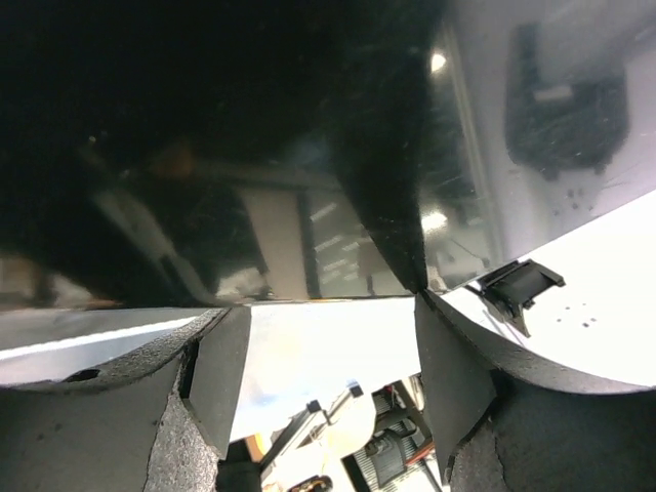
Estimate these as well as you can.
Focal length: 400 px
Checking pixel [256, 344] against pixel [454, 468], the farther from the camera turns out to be pixel [256, 344].
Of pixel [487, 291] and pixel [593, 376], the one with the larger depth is pixel [487, 291].
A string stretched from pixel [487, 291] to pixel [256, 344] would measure 308 millimetres.
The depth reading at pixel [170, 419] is 78 millimetres.
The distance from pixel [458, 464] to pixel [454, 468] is 4 millimetres.
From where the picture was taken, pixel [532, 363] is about 80 millimetres away.
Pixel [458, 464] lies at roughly 95 millimetres from the camera.
